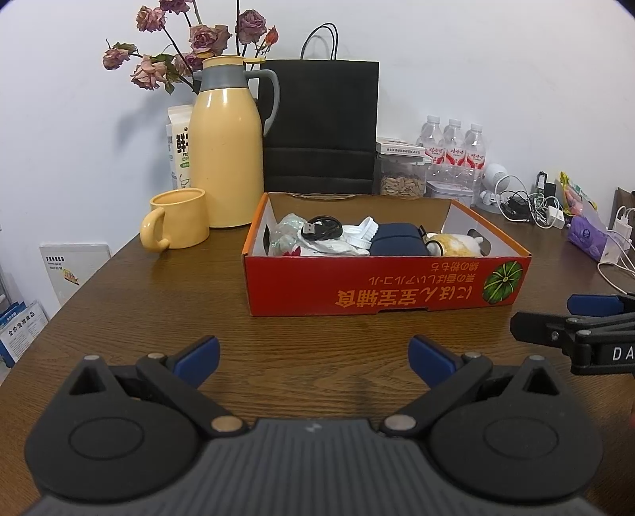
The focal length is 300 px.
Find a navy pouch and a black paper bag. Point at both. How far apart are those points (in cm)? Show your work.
Navy pouch: at (397, 243), depth ~ 33.5 cm
Black paper bag: at (322, 127), depth ~ 58.2 cm
Difference in the image plane ~ 27.8 cm
Depth difference = 58.2 - 33.5 = 24.7 cm
Distance = sqrt(difference in the image plane**2 + depth difference**2) = sqrt(27.8**2 + 24.7**2) = 37.2 cm
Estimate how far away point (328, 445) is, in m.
0.052
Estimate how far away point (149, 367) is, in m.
0.081
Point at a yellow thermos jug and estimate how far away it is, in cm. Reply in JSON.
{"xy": [226, 147], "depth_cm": 45.9}
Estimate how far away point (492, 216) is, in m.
0.672
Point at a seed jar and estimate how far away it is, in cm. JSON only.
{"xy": [401, 175], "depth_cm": 61.1}
